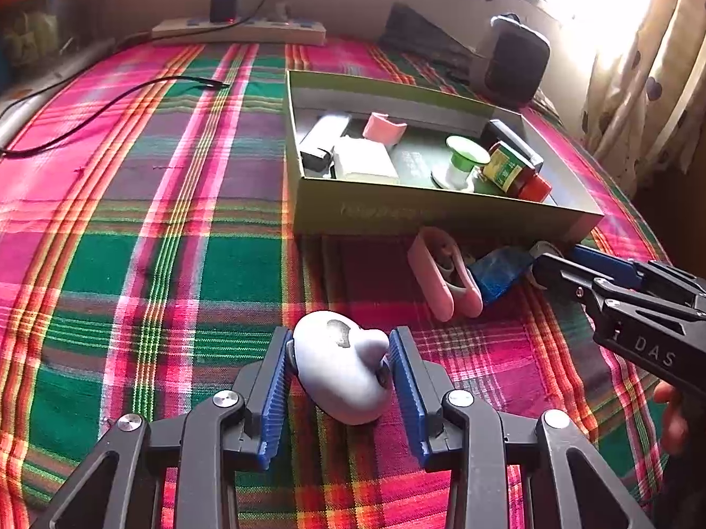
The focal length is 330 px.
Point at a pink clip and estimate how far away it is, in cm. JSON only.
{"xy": [435, 254], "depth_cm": 15.7}
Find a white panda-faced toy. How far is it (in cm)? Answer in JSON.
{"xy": [341, 367], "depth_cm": 10.1}
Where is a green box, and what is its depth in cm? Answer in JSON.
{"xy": [323, 204], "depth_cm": 14.9}
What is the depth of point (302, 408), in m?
0.11
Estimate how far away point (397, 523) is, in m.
0.09
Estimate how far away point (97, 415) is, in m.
0.09
